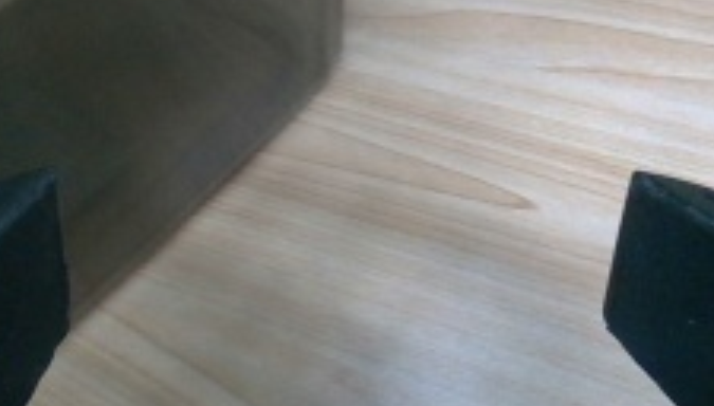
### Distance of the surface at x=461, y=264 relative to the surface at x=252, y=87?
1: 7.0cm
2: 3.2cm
1

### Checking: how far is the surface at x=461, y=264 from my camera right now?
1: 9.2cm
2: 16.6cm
2

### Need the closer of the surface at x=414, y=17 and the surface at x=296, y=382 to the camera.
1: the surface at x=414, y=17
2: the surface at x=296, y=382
2

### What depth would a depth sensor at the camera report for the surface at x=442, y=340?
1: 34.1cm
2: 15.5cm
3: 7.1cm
2

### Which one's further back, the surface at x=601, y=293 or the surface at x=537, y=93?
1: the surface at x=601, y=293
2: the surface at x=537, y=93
2

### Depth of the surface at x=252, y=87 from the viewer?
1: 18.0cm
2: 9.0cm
1

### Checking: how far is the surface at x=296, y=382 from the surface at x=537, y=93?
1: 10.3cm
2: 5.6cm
1

